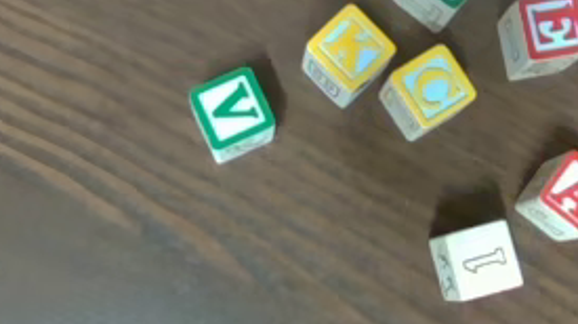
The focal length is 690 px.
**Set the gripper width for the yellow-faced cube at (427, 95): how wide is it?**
1.4 inches

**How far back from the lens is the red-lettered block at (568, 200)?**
12.0 inches

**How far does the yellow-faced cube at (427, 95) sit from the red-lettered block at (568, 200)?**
3.1 inches

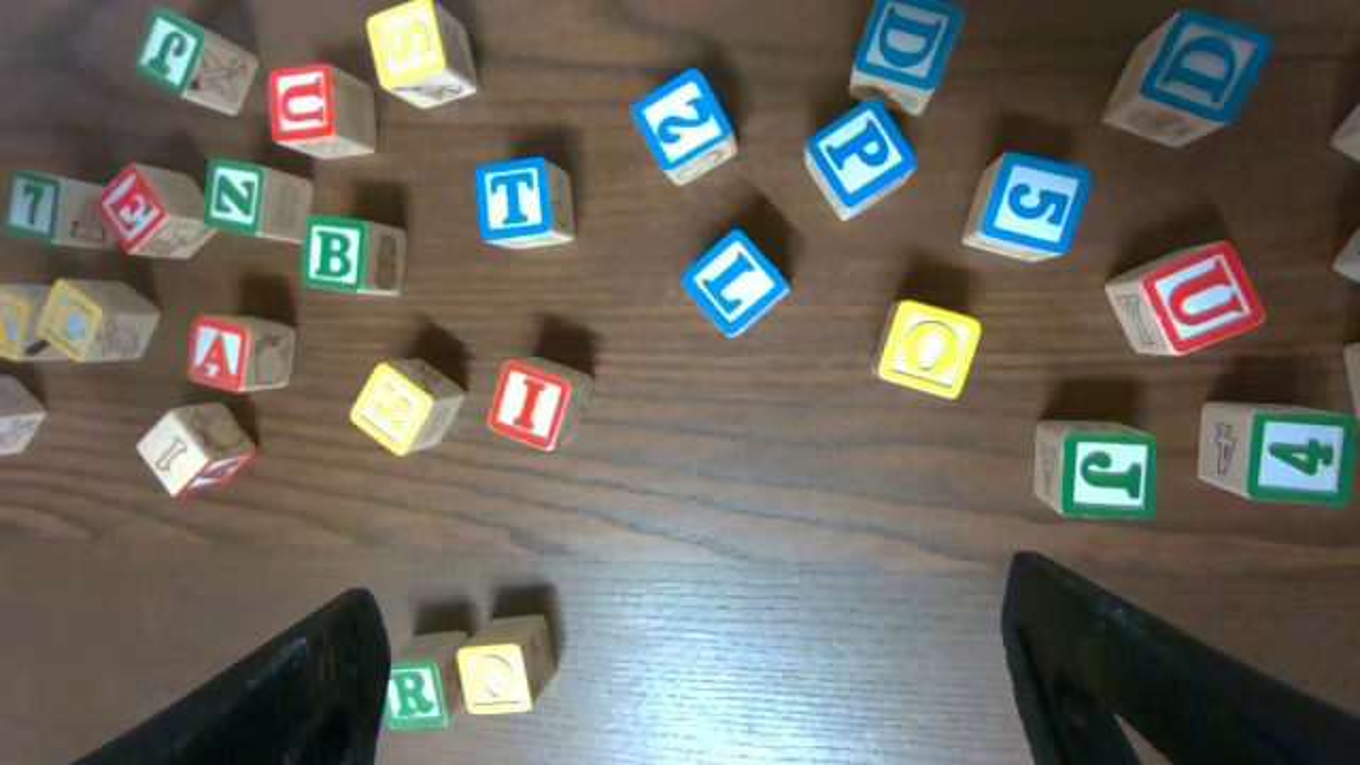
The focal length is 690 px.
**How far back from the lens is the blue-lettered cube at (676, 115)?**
10.2 inches

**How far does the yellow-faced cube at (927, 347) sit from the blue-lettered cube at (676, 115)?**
5.0 inches

